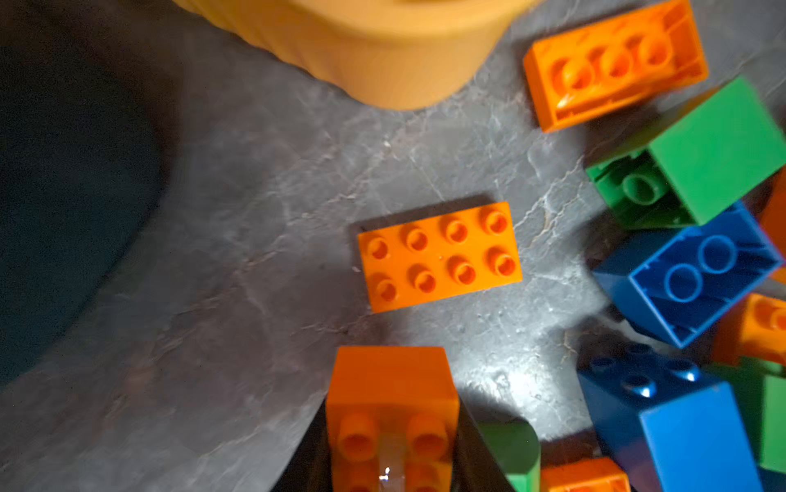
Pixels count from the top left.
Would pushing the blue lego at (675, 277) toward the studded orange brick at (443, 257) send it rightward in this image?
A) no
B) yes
A
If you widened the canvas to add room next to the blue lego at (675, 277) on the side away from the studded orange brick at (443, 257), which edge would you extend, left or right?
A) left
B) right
B
